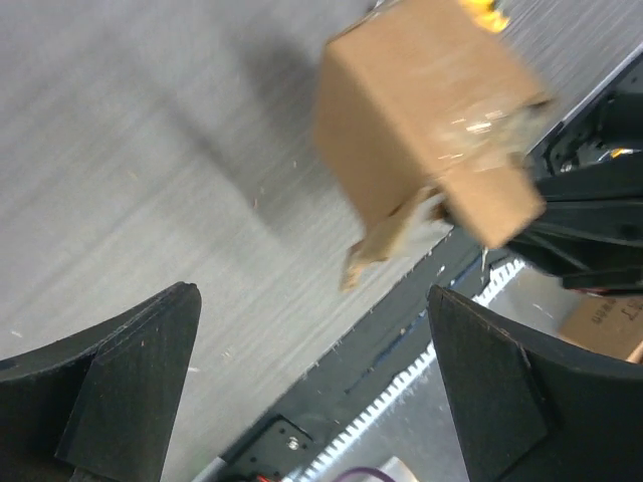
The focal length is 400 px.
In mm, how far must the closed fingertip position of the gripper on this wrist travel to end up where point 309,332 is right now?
248

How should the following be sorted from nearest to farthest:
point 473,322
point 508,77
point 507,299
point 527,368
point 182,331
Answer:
1. point 527,368
2. point 473,322
3. point 182,331
4. point 508,77
5. point 507,299

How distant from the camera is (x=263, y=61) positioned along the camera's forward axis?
0.954ft

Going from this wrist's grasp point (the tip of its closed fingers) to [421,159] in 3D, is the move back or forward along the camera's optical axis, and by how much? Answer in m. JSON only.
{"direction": "forward", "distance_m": 0.024}

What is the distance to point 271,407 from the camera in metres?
0.396

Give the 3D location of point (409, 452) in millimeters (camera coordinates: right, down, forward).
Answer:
(114, 275, 515)

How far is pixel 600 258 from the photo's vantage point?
19.8 cm

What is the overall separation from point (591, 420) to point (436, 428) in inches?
20.62

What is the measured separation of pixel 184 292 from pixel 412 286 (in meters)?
0.329

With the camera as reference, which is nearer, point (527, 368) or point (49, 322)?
point (527, 368)

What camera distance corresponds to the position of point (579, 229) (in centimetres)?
17.7

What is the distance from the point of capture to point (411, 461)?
0.523m

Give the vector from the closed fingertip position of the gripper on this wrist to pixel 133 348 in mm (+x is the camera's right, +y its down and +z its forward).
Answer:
(-42, 7, -54)

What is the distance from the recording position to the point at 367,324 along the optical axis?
416 mm

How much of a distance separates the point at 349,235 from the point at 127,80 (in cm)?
21.5

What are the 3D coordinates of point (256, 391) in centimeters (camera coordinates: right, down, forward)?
(-6.4, 14.4, 38.2)

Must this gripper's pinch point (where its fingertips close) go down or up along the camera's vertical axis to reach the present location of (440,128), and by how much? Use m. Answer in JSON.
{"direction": "up", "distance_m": 0.070}

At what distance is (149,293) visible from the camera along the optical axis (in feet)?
1.008

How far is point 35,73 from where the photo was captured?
0.776ft

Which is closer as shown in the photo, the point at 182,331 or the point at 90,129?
the point at 182,331

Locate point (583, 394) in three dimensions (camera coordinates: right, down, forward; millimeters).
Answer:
(42, 24, 62)

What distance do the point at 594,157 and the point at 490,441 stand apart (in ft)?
1.635

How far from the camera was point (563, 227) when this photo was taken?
7.10 inches

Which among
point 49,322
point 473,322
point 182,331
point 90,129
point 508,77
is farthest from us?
point 49,322

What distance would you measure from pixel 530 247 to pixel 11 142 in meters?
0.317

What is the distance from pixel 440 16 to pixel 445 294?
5.40 inches

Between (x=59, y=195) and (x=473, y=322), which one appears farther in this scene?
(x=59, y=195)
